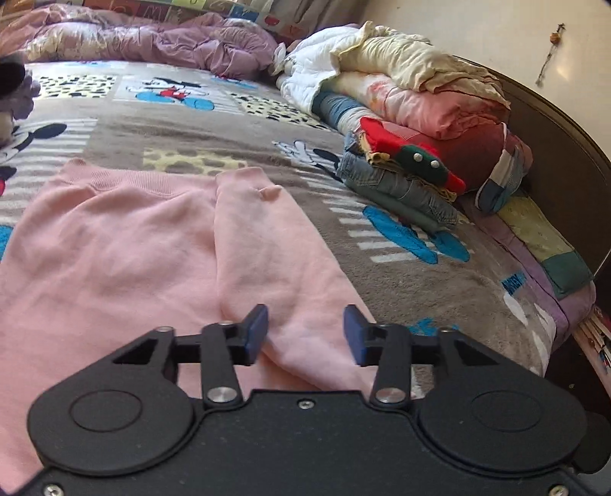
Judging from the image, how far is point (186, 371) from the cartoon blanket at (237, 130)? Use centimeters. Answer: 45.7
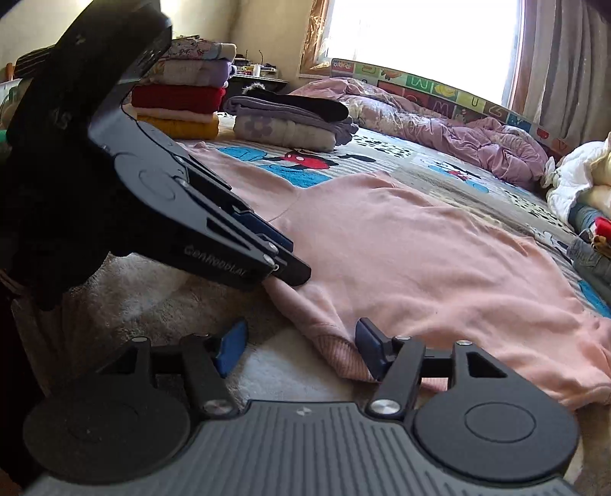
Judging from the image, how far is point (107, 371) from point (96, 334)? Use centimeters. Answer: 8.9
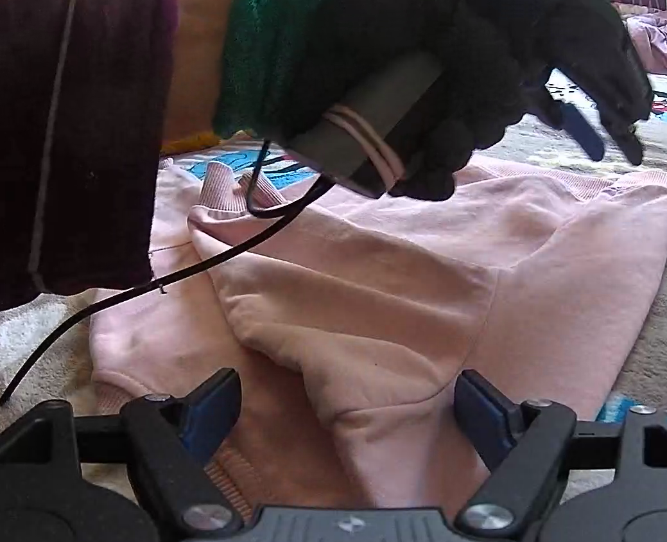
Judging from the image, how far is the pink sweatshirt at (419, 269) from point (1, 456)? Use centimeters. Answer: 17.9
